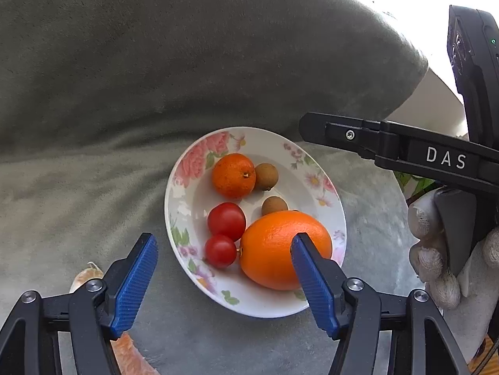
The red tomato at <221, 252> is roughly 2.4 cm across.
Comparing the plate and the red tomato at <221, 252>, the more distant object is the plate.
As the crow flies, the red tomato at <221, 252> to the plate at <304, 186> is 12.7 cm.
